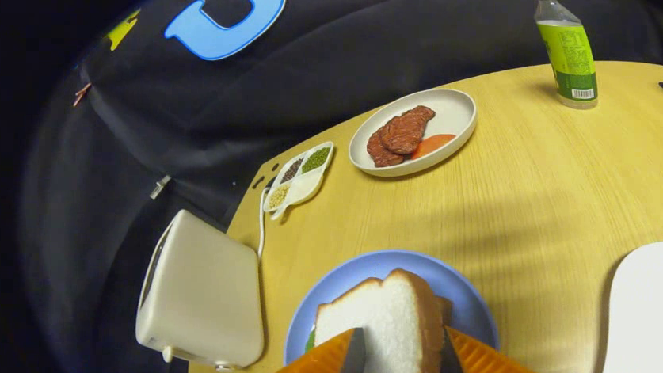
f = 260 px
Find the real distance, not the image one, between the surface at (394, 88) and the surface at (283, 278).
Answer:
~18.8 inches
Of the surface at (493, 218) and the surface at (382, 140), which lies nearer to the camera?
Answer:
the surface at (493, 218)
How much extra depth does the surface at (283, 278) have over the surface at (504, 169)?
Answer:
~3.5 inches
